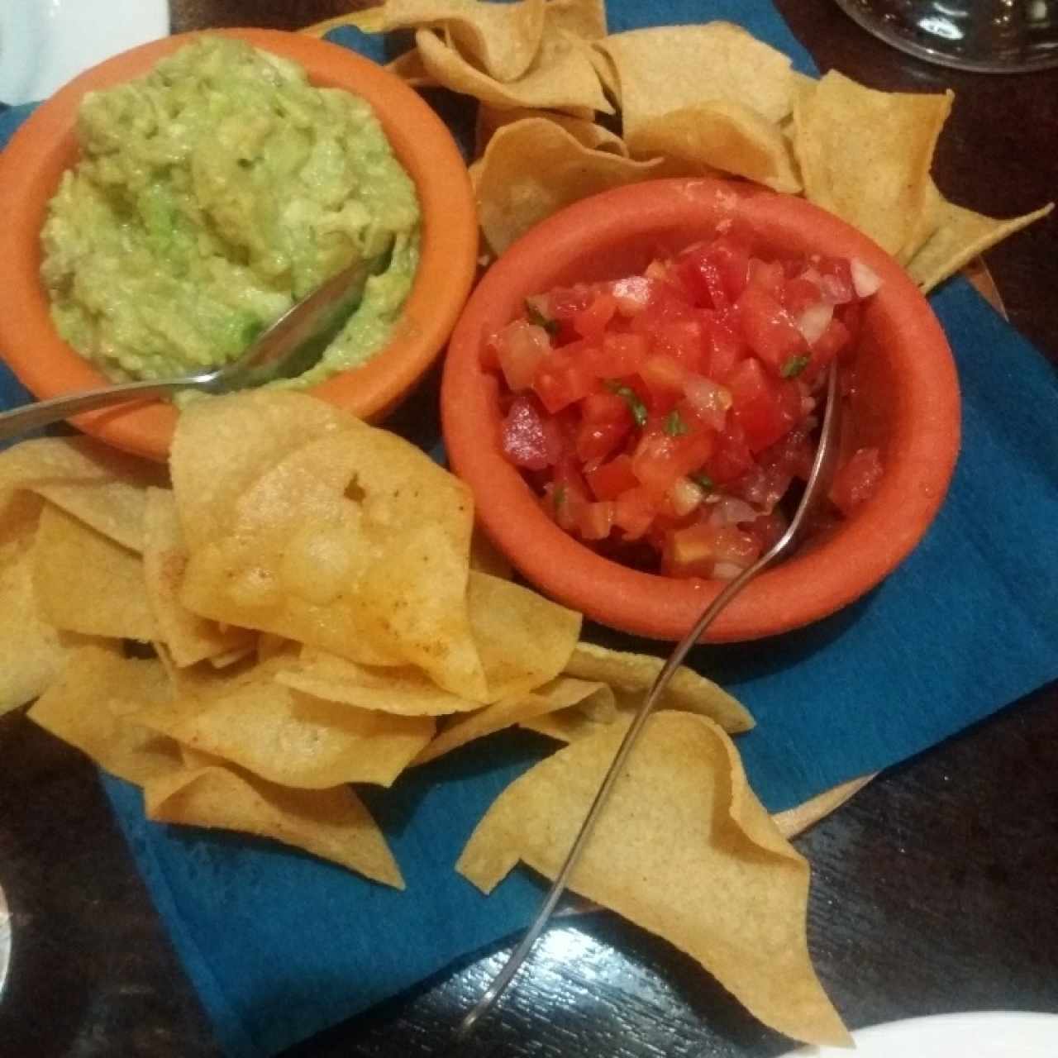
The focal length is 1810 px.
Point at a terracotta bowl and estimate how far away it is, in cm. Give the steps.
Pixel: (877, 412)
Edge pixels: (450, 348), (953, 467)
Span in the image = √((953 − 450)² + (467 − 348)²) = 517 px
Real span ≈ 10.7 cm
Depth = focal length × real span ÷ span in the image = 1810 × 10.7 ÷ 517 = 37.5 cm
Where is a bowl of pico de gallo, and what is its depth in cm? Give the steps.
Pixel: (699, 407)
Edge pixels: (445, 386), (958, 424)
Span in the image = √((958 − 445)² + (424 − 386)²) = 514 px
Real span ≈ 10.6 cm
Depth = focal length × real span ÷ span in the image = 1810 × 10.6 ÷ 514 = 37.3 cm
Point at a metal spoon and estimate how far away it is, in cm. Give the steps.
Pixel: (656, 690)
Edge pixels: (455, 1039), (836, 367)
Span in the image = √((836 − 455)² + (1039 − 367)²) = 772 px
Real span ≈ 15.5 cm
Depth = focal length × real span ÷ span in the image = 1810 × 15.5 ÷ 772 = 36.3 cm
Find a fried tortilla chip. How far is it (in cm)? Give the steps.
Pixel: (673, 861)
Edge pixels: (536, 766), (847, 1032)
Span in the image = √((847 − 536)² + (1032 − 766)²) = 409 px
Real span ≈ 8.4 cm
Depth = focal length × real span ÷ span in the image = 1810 × 8.4 ÷ 409 = 37.2 cm
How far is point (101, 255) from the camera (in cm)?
37.9
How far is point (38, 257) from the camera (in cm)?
39.0
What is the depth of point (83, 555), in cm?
38.8
